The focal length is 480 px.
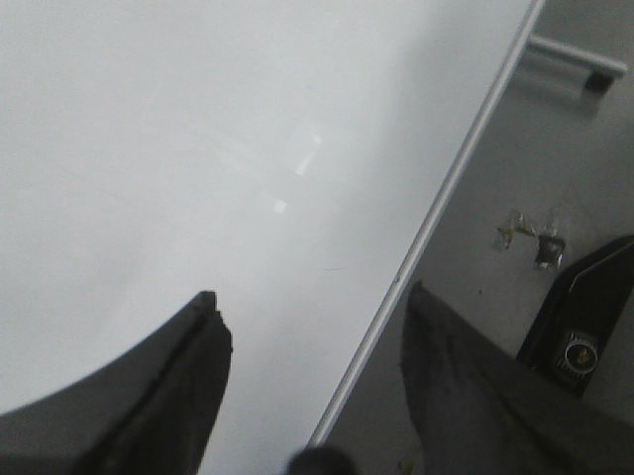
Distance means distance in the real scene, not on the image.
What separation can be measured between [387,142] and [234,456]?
0.268 m

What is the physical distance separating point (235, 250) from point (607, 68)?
1.044m

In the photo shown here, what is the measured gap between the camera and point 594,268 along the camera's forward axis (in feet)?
3.059

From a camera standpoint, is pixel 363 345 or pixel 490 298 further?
pixel 490 298

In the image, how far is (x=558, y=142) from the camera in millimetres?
1129

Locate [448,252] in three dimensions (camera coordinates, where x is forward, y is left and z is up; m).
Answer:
(1.127, -0.302, -0.087)

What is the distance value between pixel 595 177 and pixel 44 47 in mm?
1137

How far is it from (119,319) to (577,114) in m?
1.148

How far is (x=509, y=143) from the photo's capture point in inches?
45.48

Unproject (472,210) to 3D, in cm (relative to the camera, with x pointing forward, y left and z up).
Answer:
(113.8, -36.0, 1.2)

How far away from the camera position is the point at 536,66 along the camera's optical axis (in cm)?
118.6

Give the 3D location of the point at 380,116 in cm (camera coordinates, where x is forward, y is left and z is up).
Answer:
(37.5, -4.9, 7.7)

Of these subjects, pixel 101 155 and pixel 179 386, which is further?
pixel 101 155

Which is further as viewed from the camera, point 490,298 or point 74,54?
point 490,298

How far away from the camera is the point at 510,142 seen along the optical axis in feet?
3.790

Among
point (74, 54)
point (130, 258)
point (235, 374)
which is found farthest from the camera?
point (235, 374)

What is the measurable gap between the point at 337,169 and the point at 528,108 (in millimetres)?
965

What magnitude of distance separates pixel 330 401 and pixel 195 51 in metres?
0.301

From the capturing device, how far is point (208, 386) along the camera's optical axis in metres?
0.105

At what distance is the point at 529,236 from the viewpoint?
109.3 cm

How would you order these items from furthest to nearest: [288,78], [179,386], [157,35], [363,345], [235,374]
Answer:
1. [363,345]
2. [235,374]
3. [288,78]
4. [157,35]
5. [179,386]

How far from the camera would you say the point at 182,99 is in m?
0.281

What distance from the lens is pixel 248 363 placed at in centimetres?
35.5
